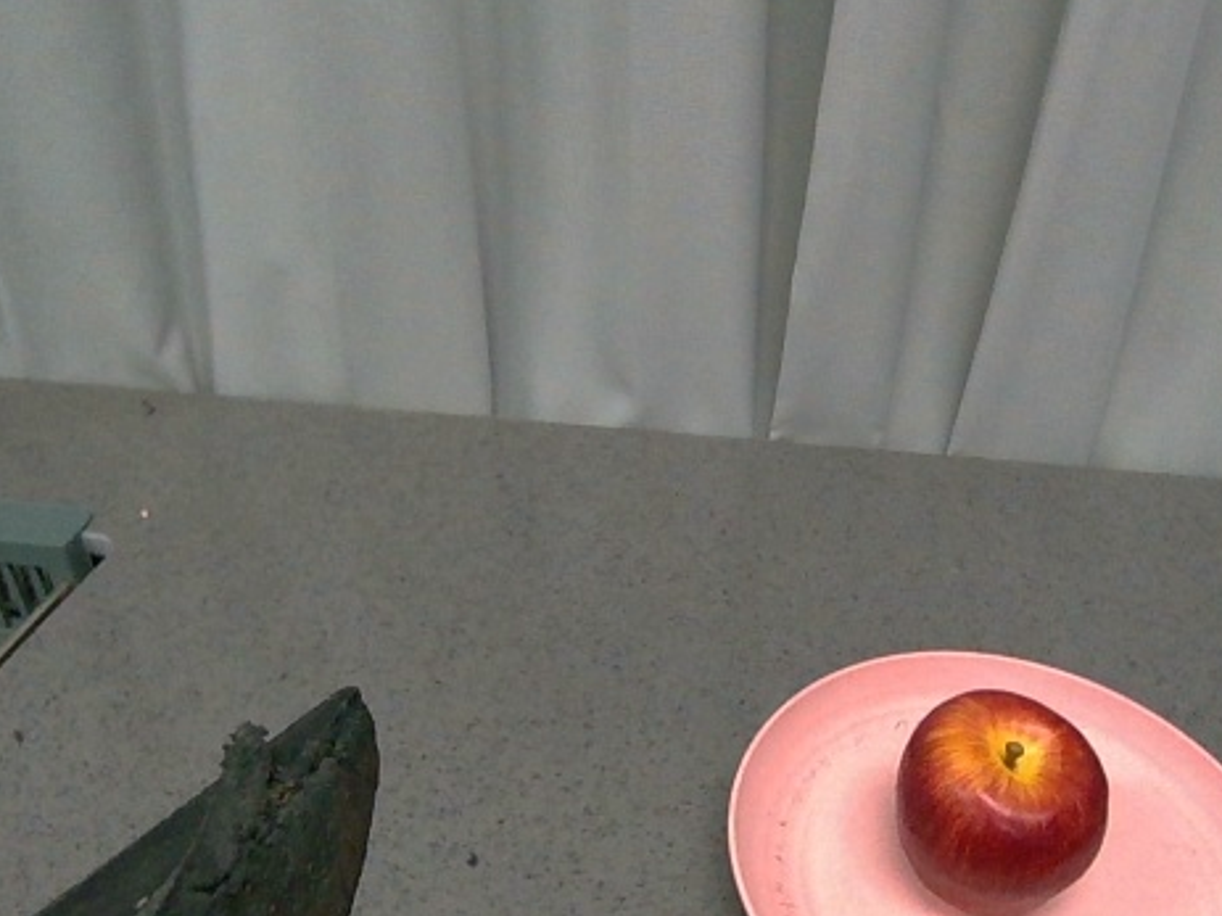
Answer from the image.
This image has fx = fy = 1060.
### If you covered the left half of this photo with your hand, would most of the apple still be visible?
yes

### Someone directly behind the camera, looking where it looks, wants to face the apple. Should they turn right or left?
right

